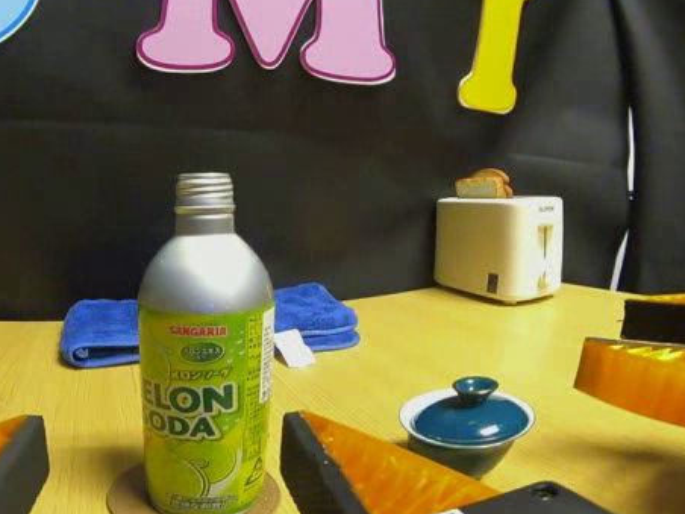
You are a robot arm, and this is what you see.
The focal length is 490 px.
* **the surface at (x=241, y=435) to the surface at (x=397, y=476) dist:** 119mm
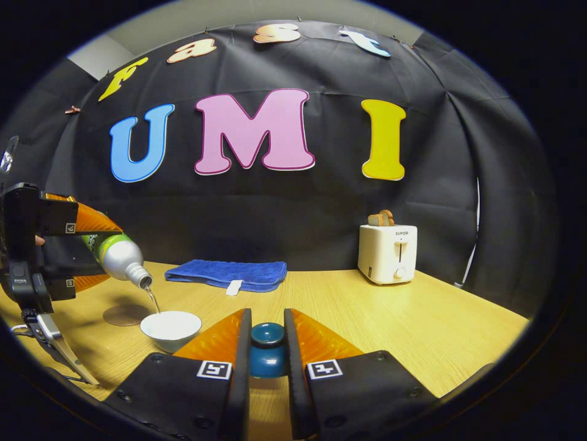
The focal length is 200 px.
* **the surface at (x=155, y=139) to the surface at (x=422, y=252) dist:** 1033mm
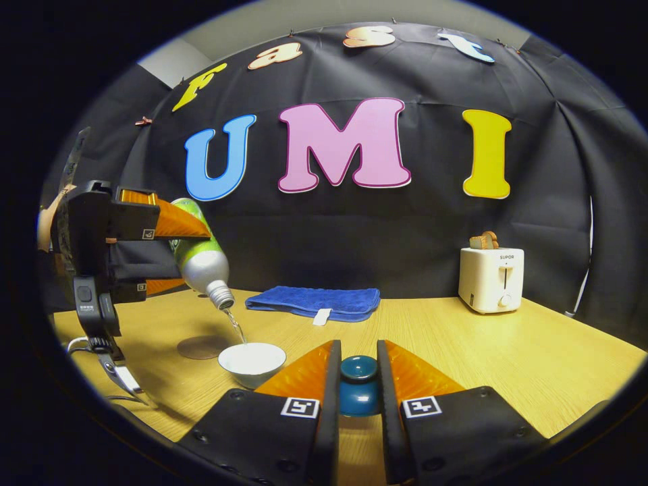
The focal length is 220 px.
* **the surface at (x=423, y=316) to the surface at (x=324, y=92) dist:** 786mm
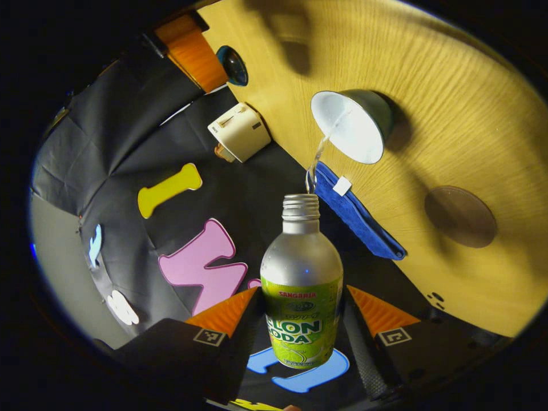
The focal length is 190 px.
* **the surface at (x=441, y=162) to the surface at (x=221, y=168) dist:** 627mm
